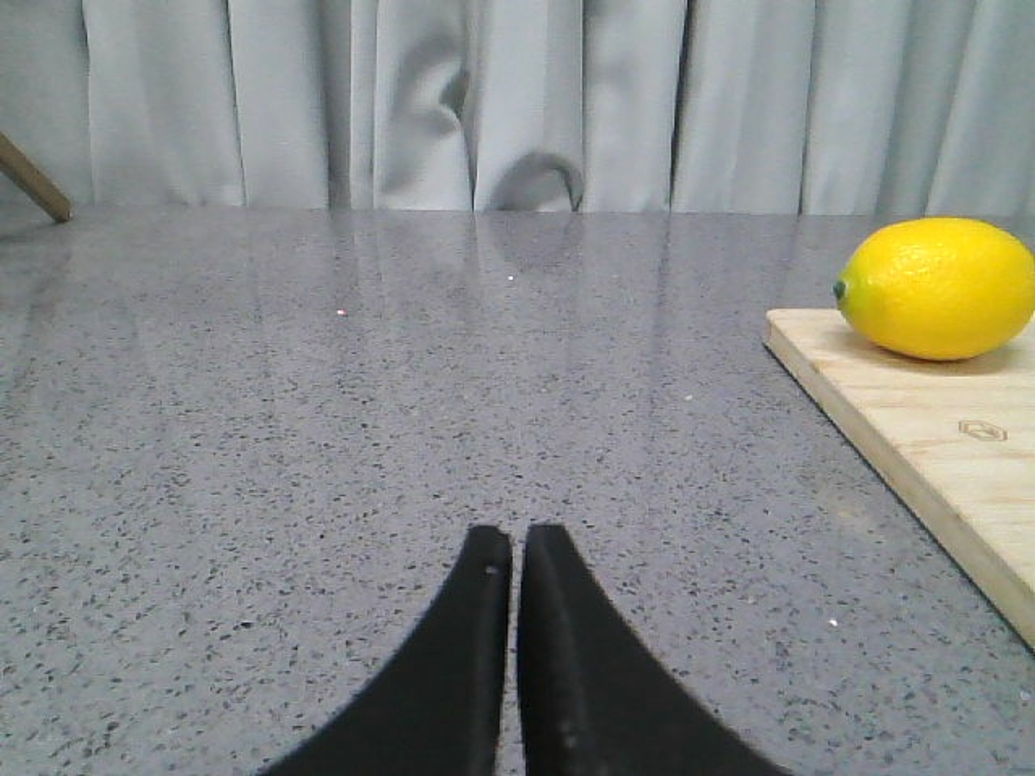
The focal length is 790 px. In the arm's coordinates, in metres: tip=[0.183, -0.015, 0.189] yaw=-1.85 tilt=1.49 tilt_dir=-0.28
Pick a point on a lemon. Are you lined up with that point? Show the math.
Lemon: pixel (942, 290)
Where the gripper would land if lowered vertically: below the picture
Error right in the picture ~ 0.183 m
Error up in the picture ~ 0.226 m
Picture right, in the arm's axes = (cos(yaw), sin(yaw)) = (cos(-1.85), sin(-1.85)) = (-0.276, -0.961)
Picture up, in the arm's axes = (-sin(yaw), cos(yaw)) = (0.961, -0.276)
Move = error right * picture right + error up * picture up = 0.183 * (-0.276, -0.961) + 0.226 * (0.961, -0.276) = (0.167, -0.238) m
Target = tip + move = (0.183, -0.015) + (0.167, -0.238) = (0.350, -0.253) m
Distance to move = sqrt(0.167**2 + (-0.238)**2) = 0.291 m
Lined up (within 0.02 m)? 0.291 >= 0.02, so no
